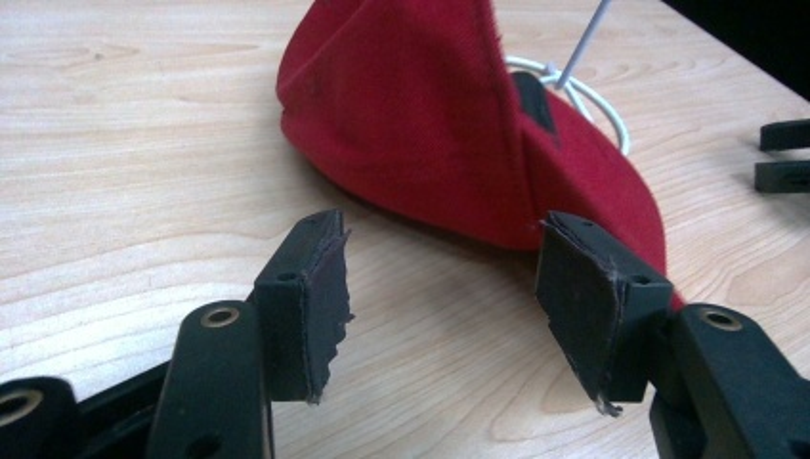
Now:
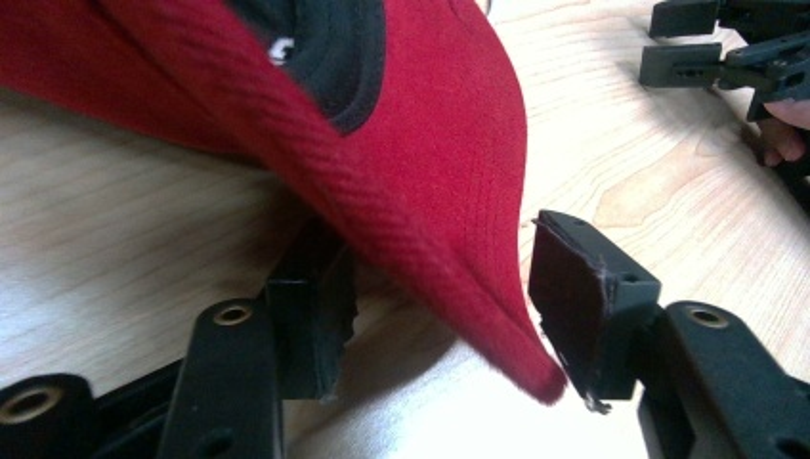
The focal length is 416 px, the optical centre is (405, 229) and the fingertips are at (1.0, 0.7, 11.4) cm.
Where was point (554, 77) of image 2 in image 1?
[680, 190]
